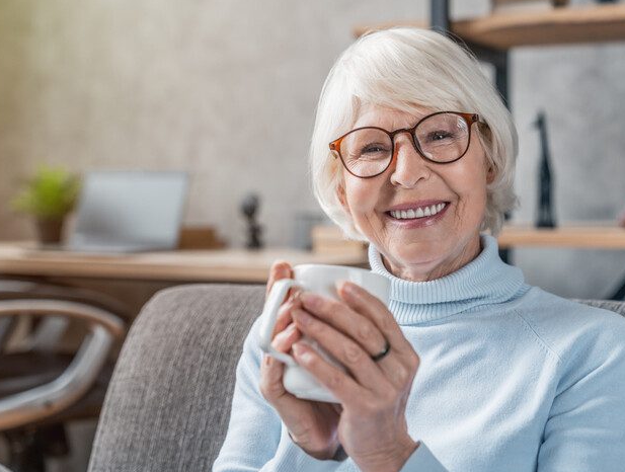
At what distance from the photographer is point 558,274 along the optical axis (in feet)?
8.30

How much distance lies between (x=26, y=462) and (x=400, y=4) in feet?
5.43

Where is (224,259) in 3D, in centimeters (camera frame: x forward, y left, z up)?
(246, 23, -6)

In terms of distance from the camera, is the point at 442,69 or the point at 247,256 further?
the point at 247,256

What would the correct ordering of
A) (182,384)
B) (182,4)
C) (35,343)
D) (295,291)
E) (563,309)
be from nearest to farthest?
(295,291), (563,309), (182,384), (35,343), (182,4)

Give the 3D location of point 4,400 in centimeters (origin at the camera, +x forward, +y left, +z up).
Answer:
(207, 69, -37)

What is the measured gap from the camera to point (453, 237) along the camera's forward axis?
106 centimetres

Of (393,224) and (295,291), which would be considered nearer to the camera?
(295,291)

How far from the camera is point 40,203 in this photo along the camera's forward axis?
9.74 ft

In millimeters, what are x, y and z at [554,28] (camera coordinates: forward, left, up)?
(2093, -547, 468)

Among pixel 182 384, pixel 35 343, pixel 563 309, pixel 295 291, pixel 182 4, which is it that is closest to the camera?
pixel 295 291

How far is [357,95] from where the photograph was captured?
3.58 ft

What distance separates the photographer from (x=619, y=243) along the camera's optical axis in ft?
6.41

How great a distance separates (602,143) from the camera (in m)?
2.46

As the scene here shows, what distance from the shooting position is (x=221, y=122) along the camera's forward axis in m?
3.08

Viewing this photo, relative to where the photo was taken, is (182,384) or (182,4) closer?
(182,384)

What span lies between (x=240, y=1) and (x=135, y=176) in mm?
672

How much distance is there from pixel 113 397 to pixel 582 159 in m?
1.57

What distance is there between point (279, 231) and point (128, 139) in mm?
678

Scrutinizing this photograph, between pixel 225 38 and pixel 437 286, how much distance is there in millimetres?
2142

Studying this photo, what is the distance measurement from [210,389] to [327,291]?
0.60 m

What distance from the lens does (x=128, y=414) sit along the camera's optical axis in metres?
1.35

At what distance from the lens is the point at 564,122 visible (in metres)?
2.50
